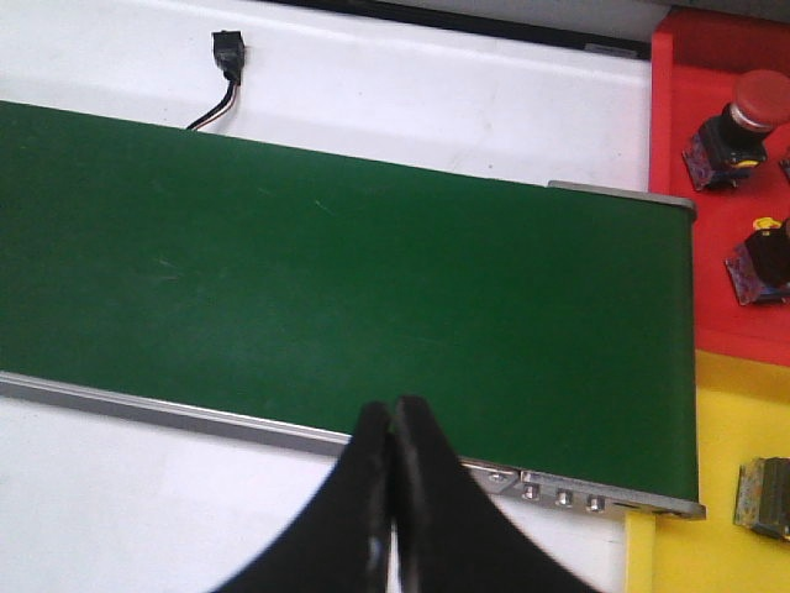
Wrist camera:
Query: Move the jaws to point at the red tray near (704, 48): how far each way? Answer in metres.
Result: right: 0.215 m, up: 0.074 m
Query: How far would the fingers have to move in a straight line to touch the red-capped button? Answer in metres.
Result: 0.334 m
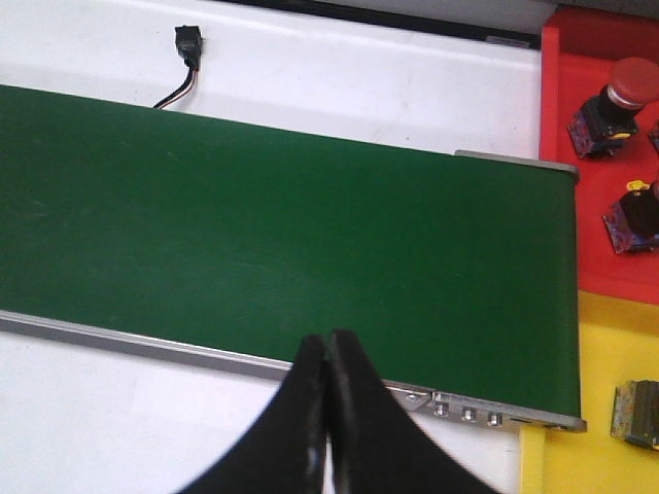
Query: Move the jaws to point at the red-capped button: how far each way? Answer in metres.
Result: right: 0.201 m, up: 0.051 m
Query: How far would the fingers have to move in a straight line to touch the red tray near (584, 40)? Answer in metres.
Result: 0.431 m
